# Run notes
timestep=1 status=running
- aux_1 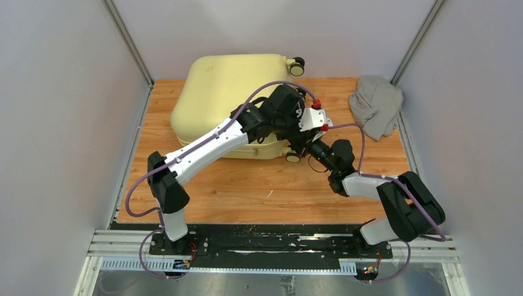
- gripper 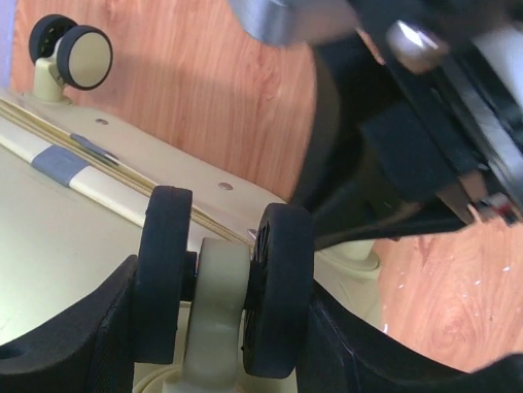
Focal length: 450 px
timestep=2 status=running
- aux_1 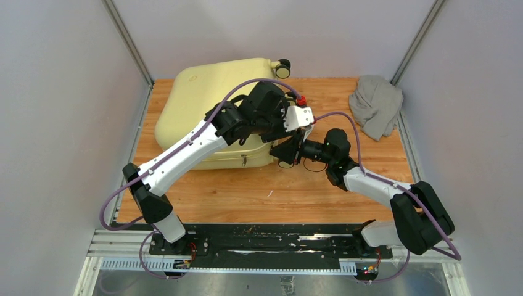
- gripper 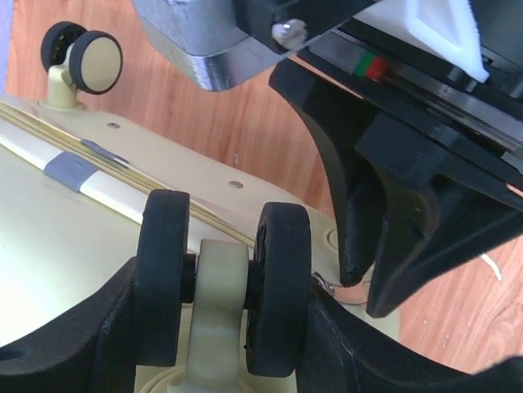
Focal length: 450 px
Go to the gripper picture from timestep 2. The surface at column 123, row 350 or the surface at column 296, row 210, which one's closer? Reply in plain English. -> Going with the surface at column 123, row 350.
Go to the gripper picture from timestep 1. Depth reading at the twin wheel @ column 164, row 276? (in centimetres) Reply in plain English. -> It's roughly 11.3cm from the lens.
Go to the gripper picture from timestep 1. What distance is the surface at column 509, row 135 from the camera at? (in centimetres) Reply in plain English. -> I'd estimate 9.5cm.
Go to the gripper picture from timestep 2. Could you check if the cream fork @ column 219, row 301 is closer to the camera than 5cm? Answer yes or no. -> no
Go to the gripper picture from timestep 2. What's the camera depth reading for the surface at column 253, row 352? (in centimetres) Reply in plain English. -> I'd say 12.0cm.
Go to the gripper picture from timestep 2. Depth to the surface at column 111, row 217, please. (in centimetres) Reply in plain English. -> Its depth is about 21.6cm.
